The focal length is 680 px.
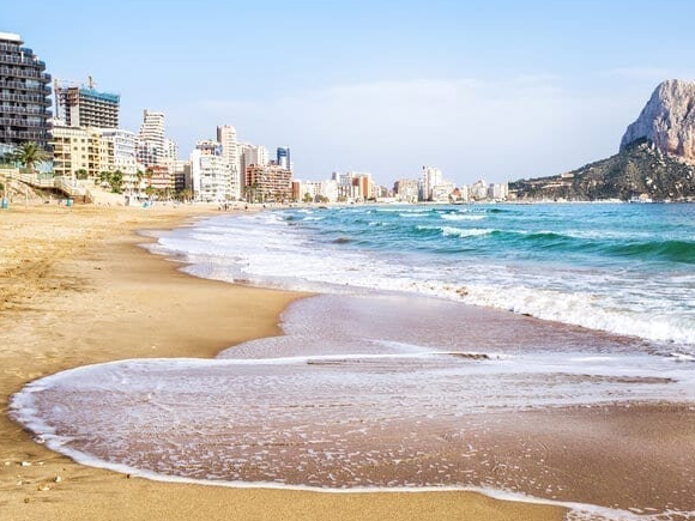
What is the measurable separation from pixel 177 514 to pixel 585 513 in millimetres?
2166

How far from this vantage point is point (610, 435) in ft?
16.1

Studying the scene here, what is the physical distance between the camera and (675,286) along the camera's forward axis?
48.5 ft

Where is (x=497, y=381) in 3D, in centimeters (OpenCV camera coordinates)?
(151, 122, 670)

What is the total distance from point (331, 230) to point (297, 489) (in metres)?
48.0

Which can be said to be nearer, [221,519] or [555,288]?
[221,519]

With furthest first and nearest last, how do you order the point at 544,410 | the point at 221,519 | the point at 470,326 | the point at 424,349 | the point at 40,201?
the point at 40,201
the point at 470,326
the point at 424,349
the point at 544,410
the point at 221,519

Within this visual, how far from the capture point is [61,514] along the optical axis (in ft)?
11.7

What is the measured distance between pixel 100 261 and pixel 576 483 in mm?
18012

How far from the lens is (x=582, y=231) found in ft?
139

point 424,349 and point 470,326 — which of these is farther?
point 470,326

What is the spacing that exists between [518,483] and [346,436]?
1.42m

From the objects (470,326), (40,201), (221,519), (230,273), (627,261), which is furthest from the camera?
(40,201)

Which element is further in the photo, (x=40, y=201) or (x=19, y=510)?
(x=40, y=201)

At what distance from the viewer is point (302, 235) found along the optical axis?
4379cm

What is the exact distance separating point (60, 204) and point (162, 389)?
81064 millimetres

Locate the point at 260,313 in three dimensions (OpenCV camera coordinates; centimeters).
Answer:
(-146, 90, 1164)

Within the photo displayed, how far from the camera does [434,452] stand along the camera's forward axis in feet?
15.1

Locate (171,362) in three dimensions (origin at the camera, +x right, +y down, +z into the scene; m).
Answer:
(-1.95, 1.14, 7.70)

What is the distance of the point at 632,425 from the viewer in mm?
5116

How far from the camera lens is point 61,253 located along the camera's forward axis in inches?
847

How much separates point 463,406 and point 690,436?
5.89ft

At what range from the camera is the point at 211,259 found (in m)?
22.9
